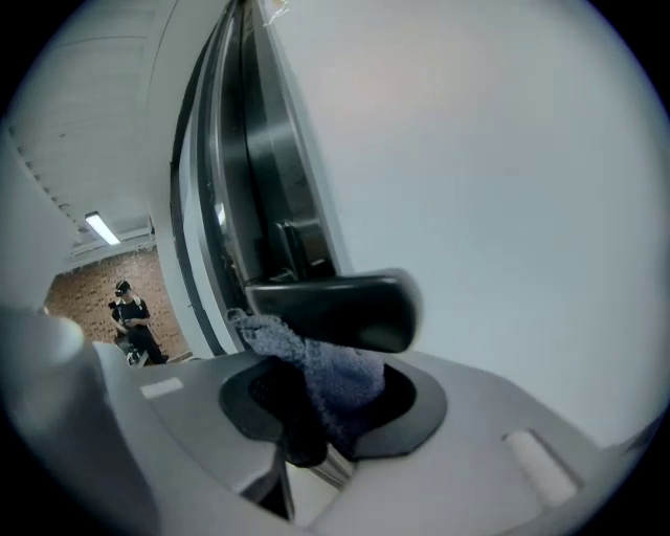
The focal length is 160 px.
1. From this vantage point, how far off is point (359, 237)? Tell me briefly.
11.0 cm or so.
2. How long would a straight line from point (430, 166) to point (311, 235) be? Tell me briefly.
The distance is about 9.1 cm.
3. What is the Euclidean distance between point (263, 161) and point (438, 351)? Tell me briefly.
About 22.3 cm, straight-line.
